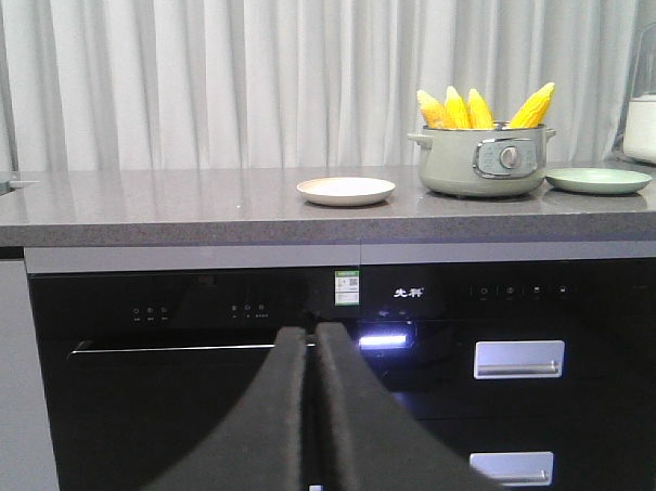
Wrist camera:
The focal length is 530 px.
| camera range to the corn at (457, 110) | 1.148 m |
| the spot at (155, 245) z distance from camera | 0.925 m |
| depth reading for the spot at (326, 389) | 0.092 m |
| additional distance the spot at (380, 52) beyond the spot at (426, 142) | 0.388 m |
| the spot at (498, 350) depth (from camera) | 1.013 m |
| depth to the spot at (519, 440) | 1.070 m |
| the spot at (417, 212) distance to camera | 0.954 m |
